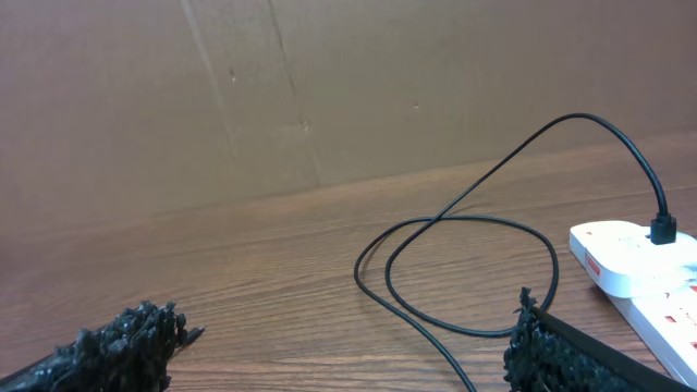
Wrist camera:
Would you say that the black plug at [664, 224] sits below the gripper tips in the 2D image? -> no
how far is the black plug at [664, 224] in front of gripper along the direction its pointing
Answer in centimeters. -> 15.2 cm
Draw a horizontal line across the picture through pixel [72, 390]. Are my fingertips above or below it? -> above
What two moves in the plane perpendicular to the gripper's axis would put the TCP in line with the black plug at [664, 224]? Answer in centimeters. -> 23.1 cm to the right, then 5.4 cm down
